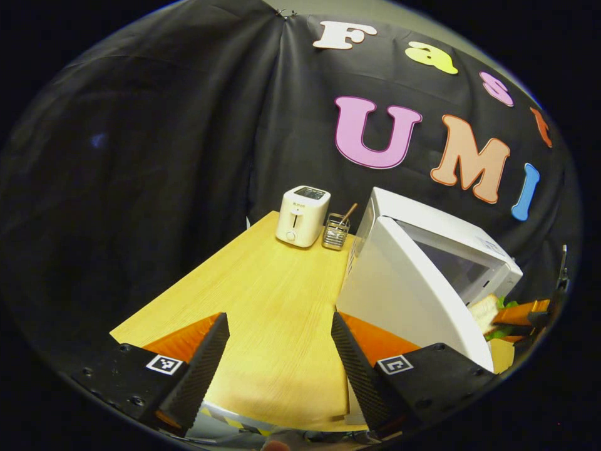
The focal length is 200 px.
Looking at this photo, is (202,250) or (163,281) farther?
(202,250)

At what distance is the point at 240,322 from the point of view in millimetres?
315

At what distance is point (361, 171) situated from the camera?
0.72 metres

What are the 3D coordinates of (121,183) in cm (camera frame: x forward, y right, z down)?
(30.3, -39.3, -11.1)

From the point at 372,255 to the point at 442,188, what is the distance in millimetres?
554

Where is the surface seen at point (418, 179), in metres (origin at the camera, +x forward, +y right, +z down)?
(0.637, 0.444, -0.195)

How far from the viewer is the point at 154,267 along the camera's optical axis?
0.46 metres

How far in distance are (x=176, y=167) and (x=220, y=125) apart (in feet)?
0.80

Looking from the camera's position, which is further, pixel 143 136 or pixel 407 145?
pixel 407 145

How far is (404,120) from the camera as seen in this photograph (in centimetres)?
56.2

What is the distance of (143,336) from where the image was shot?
0.688 feet

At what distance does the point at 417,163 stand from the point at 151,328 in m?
0.91

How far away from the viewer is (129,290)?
0.38 m

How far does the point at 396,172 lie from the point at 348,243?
35.5 centimetres

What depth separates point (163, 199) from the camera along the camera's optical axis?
436 mm

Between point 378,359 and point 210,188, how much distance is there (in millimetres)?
705

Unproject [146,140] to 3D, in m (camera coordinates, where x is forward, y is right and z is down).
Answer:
(0.322, -0.349, -0.230)

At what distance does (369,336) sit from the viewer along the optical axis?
0.10m

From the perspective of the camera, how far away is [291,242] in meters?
0.60

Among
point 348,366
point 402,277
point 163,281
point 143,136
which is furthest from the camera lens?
point 163,281

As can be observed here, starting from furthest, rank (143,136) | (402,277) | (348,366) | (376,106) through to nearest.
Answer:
(376,106) → (143,136) → (402,277) → (348,366)

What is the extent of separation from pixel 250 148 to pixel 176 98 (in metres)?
0.42

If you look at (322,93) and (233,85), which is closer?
(233,85)
